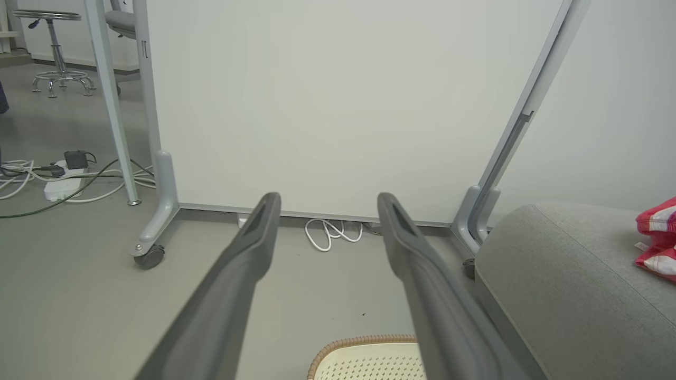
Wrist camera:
| pixel of the power strip | (60, 187) |
